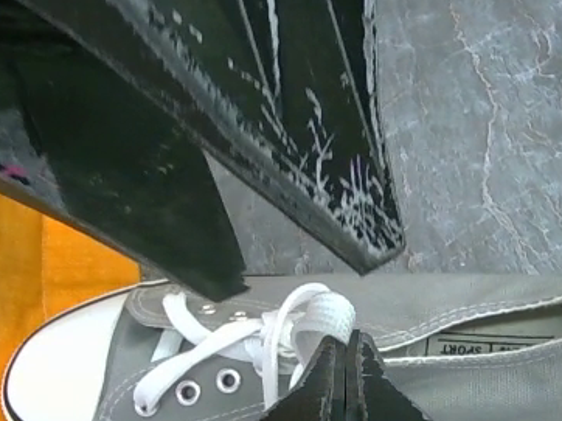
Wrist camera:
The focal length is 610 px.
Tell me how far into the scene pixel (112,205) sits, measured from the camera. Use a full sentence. The distance from the camera to pixel (112,205) is 14.1 cm.
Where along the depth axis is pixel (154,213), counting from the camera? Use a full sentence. Seen from the camera, pixel (154,213) lies at a depth of 14.7 cm.
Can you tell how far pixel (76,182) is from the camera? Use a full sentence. Seen from the camera, pixel (76,182) lies at a depth of 13.7 cm.
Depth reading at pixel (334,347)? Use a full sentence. The camera sees pixel (334,347) at a depth of 13.6 cm.
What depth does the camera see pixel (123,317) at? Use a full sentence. In camera coordinates, pixel (123,317) has a depth of 25.9 cm.
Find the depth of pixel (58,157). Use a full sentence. The distance between the camera and pixel (58,157) comes out to 13.5 cm.
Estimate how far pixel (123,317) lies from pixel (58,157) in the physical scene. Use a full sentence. Going straight from pixel (58,157) to pixel (123,317) covers 13.7 cm.
